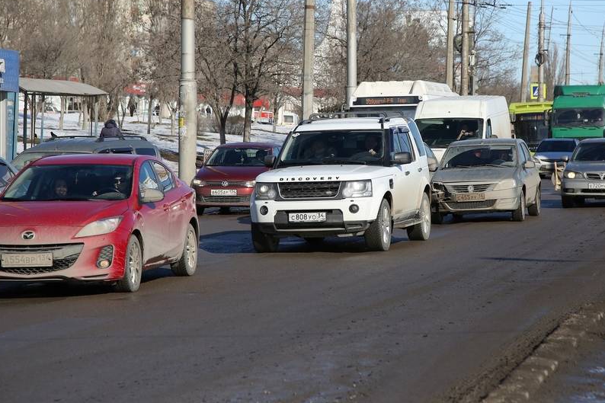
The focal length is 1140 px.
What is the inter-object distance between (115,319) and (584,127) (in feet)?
139

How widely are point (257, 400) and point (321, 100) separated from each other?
62759mm

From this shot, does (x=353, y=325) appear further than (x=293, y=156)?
No

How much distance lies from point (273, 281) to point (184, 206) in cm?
159

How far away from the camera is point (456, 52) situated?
78.4 meters

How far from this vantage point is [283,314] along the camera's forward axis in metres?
10.1

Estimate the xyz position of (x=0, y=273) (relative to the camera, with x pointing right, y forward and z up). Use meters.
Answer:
(-2.98, 11.28, -0.71)

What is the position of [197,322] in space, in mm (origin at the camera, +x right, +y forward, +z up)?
(-887, 9647, -1026)

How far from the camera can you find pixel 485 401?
6.32 metres

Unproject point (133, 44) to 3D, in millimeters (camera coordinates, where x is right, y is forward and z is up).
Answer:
(-9755, 65829, 9075)

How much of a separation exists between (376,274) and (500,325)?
4.15m

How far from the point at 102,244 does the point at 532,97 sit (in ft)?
219

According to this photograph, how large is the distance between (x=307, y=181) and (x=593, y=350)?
7.99m

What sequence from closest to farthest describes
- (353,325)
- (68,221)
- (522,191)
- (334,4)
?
(353,325) → (68,221) → (522,191) → (334,4)

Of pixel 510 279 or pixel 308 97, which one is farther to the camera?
pixel 308 97

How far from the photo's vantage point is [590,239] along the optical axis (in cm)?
1830

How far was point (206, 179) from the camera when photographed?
25.2m

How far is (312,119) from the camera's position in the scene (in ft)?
60.0

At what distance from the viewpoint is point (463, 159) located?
23.4m

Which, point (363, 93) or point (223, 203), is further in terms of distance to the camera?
point (363, 93)

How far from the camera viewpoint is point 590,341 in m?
8.54

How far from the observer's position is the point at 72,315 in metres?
10.2

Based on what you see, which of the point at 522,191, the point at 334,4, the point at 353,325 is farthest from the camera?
the point at 334,4
